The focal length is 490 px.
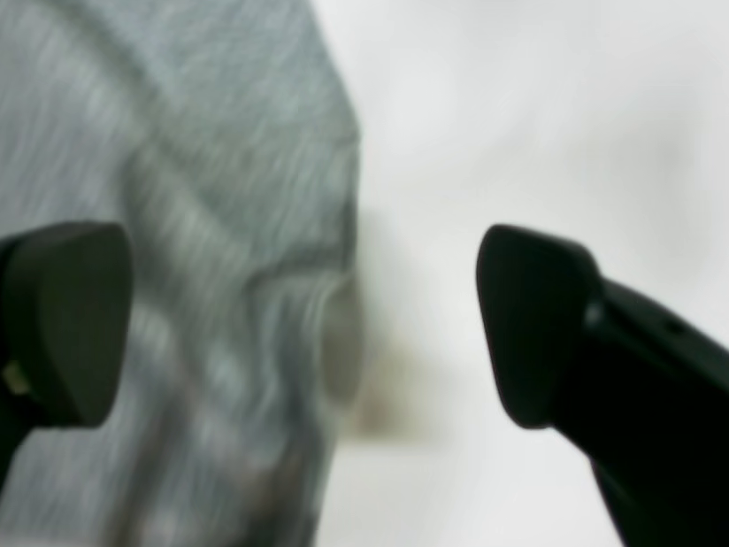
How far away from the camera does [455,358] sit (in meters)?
0.177

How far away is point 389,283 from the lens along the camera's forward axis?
0.175 meters

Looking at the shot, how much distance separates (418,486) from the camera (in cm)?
17.8

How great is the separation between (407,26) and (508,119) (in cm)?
4.7

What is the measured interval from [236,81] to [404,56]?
0.060 meters

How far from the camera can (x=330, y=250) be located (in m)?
0.172

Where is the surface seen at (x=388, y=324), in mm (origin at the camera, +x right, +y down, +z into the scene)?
(8, 18, 176)

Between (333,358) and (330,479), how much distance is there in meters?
0.045

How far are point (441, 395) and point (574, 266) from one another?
0.113 metres

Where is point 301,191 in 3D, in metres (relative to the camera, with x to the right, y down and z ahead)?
(-0.023, -0.029, 0.171)

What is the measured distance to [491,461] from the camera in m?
0.178

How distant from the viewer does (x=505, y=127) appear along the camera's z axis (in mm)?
175

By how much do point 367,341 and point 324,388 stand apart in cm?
2.3

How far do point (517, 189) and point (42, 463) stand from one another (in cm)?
20.5

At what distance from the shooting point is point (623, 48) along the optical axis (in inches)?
6.87

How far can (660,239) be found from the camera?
177 mm

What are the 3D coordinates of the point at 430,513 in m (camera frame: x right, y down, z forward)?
(0.023, 0.087, 0.179)

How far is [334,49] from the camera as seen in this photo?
0.172 meters
